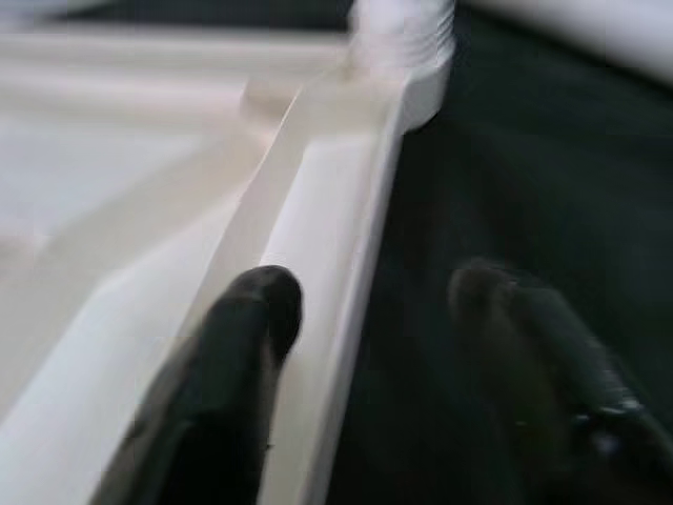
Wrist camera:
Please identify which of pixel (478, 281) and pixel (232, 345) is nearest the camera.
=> pixel (232, 345)
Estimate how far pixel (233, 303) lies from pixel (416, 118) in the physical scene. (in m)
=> roughly 0.180 m
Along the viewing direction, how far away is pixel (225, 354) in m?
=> roughly 0.065 m
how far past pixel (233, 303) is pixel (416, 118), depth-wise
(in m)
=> roughly 0.150 m
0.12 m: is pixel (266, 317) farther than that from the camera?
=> nope
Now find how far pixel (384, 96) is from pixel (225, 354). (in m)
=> roughly 0.194 m
